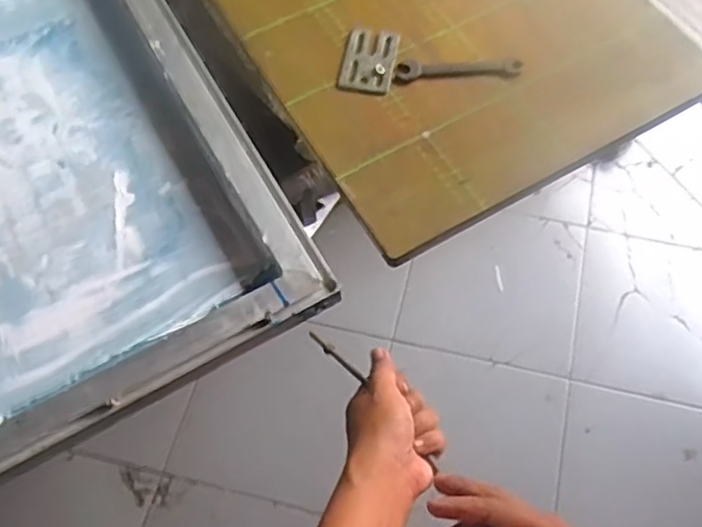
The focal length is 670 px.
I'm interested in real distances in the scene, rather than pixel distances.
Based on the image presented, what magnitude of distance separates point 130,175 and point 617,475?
1.176 metres

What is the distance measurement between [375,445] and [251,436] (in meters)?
1.145

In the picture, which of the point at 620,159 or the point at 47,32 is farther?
the point at 620,159

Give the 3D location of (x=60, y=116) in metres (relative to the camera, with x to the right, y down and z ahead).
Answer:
(-0.270, -0.137, 0.636)

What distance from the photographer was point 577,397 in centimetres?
143.4

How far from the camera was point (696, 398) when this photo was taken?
58.00 inches

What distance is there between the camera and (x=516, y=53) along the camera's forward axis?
2.209ft

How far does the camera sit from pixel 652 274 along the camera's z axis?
1585mm

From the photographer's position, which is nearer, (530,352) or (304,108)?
(304,108)

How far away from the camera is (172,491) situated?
1390 millimetres

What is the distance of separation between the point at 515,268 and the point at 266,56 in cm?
103.1

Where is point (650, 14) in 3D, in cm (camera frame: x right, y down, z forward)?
(30.7, -25.5, 68.3)

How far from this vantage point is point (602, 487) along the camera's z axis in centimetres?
135.3

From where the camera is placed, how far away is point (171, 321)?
555 mm

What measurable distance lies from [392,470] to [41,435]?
0.851 feet

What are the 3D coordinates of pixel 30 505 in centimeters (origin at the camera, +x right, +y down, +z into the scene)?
(-68.6, 51.7, 146.7)

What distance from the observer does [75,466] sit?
1494 mm

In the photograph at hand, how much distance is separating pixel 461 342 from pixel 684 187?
712 millimetres

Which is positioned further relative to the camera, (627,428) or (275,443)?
(275,443)

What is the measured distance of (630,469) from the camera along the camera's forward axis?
137.3cm

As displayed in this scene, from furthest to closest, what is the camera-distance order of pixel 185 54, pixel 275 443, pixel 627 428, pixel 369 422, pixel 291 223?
pixel 275 443 → pixel 627 428 → pixel 185 54 → pixel 291 223 → pixel 369 422

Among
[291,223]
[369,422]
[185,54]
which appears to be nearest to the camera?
[369,422]

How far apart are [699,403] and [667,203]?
494 mm
